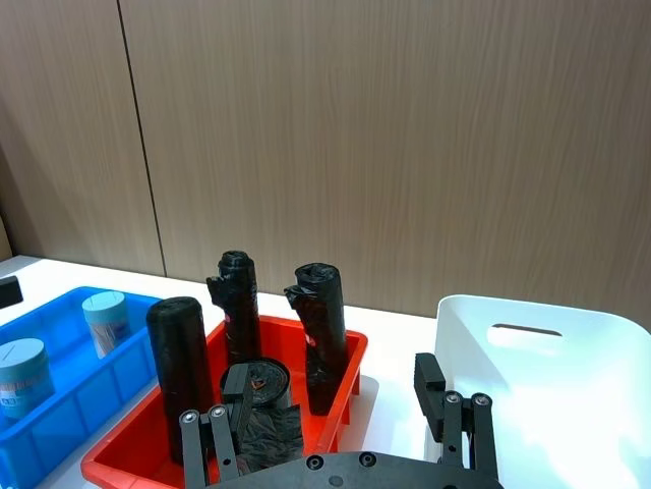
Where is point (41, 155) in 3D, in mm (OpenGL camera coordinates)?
(-528, 168, -742)

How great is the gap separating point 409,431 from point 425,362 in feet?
1.008

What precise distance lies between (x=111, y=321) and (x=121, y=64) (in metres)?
0.407

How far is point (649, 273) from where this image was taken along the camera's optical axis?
1.692ft

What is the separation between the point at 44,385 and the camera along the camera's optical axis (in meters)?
0.409

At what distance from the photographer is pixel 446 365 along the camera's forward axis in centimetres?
44.8

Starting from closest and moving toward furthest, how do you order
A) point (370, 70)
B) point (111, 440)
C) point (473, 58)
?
point (111, 440) < point (473, 58) < point (370, 70)

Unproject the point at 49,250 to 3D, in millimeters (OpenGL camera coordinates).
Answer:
(-574, -11, -832)

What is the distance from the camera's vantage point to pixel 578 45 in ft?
1.486

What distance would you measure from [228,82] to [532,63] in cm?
40.8

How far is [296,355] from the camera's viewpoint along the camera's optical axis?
490 mm

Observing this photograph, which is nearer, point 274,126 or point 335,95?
point 335,95

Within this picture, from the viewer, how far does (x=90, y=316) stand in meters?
0.488

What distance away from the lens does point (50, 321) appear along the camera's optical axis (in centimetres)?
52.3

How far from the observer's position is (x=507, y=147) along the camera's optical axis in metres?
0.512

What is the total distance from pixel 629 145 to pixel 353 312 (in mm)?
427

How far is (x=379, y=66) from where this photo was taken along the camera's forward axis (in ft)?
1.714

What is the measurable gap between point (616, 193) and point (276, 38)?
19.15 inches

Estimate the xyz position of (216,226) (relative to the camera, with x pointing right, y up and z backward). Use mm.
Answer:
(-184, 32, -687)

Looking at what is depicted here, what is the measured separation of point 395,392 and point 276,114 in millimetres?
413

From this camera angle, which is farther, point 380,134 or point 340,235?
point 340,235

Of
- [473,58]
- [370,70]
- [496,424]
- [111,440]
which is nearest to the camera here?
[111,440]

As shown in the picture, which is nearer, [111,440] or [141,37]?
[111,440]
